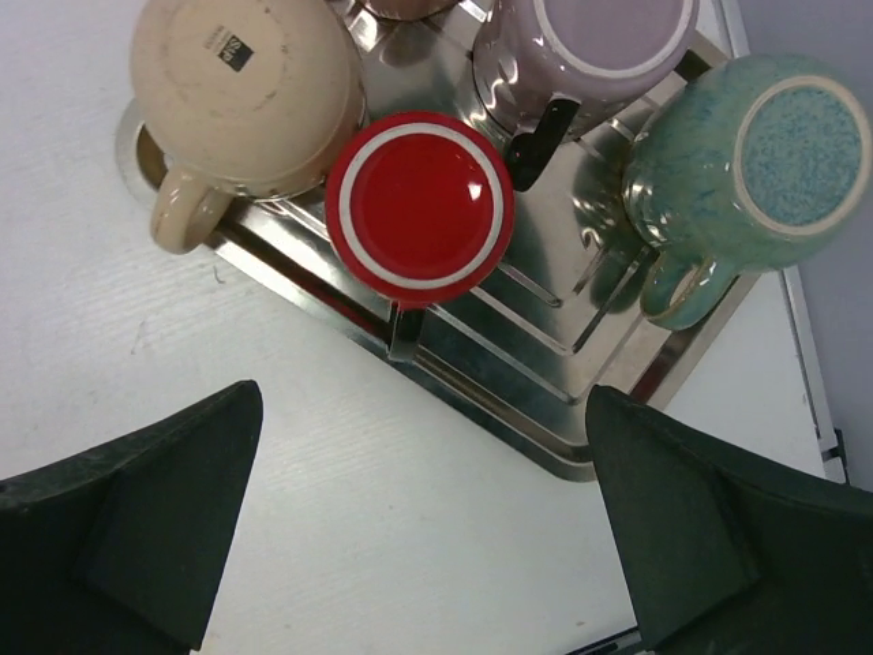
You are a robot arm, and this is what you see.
Question: If you widened the canvas to add room next to the tan mug at (x=250, y=89) on the side away from the teal mug at (x=746, y=173), which edge would you extend, right or left?
Options: right | left
Answer: left

Question: If the picture were mirrored vertically, on which side of the teal mug at (x=746, y=173) would the tan mug at (x=250, y=89) show up, left or right?
Options: left | right
Answer: left

